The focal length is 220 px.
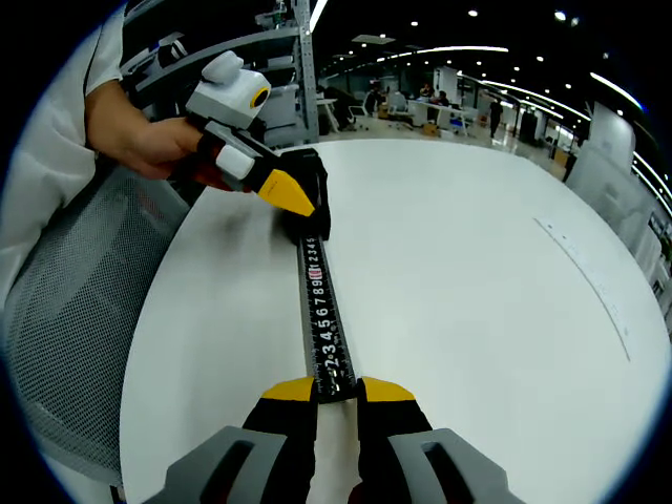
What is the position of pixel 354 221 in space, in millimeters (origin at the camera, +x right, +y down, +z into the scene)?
(18, -52, 251)

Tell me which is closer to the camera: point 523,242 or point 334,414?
point 334,414

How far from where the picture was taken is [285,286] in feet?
0.619

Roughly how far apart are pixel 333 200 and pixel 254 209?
0.111m

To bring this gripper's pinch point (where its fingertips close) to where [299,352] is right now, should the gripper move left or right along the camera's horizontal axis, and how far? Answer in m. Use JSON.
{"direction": "left", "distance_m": 0.031}

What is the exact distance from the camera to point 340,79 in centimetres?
374.0

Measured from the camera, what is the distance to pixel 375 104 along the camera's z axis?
3.983 metres

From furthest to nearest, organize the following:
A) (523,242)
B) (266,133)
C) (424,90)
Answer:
1. (424,90)
2. (266,133)
3. (523,242)

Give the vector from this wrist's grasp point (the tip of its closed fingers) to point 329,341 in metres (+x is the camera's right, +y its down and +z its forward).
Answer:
(-0.010, -0.016, 0.003)

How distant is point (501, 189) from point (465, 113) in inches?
190.23

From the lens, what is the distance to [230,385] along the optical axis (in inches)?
4.98

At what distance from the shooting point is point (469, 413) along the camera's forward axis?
0.103 m

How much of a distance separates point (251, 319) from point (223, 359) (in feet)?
0.133

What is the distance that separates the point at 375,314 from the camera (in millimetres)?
164

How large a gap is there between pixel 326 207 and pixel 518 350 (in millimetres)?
224

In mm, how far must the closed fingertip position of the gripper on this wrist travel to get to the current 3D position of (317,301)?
52

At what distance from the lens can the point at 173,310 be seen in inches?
6.78

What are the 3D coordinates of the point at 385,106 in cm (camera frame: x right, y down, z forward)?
(103.3, -350.9, 389.7)

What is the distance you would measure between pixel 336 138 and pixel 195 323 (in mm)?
3922

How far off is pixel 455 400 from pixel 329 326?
10.0 centimetres

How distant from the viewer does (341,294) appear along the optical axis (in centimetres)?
17.9

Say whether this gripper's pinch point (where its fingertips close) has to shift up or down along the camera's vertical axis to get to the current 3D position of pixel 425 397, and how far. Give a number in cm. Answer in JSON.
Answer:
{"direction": "down", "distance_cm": 2.2}

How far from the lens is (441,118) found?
3409mm

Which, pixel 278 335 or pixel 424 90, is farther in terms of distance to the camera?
pixel 424 90

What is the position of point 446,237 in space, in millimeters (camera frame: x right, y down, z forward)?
(117, -31, 221)

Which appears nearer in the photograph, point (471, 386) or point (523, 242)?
point (471, 386)

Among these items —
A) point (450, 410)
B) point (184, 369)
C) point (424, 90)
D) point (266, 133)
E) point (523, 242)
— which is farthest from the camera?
point (424, 90)
